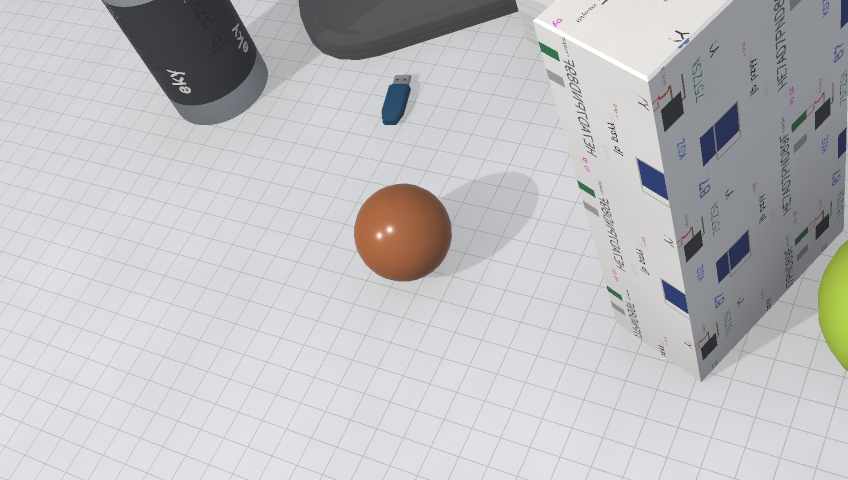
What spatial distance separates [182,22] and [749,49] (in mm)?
283

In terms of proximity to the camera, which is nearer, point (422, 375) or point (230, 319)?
point (422, 375)

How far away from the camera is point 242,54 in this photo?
0.539 meters

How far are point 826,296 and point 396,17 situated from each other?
272mm

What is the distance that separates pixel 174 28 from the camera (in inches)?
19.87

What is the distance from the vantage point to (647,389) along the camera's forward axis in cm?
41.0

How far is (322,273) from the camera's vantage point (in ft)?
1.585

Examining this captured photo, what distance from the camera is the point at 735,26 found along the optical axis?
11.59 inches

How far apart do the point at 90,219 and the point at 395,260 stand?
0.181 metres

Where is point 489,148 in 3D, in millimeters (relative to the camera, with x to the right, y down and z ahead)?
(29, -40, 497)

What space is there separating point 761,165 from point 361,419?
0.596 feet

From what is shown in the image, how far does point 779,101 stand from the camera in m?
0.334

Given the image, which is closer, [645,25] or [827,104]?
[645,25]

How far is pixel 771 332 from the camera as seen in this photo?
1.344ft

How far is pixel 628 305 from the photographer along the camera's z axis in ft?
1.329

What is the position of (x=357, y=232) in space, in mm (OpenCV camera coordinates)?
(-27, -3, 449)

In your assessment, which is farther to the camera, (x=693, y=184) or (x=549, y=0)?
(x=549, y=0)

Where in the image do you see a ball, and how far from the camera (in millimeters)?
[402,232], 438 millimeters
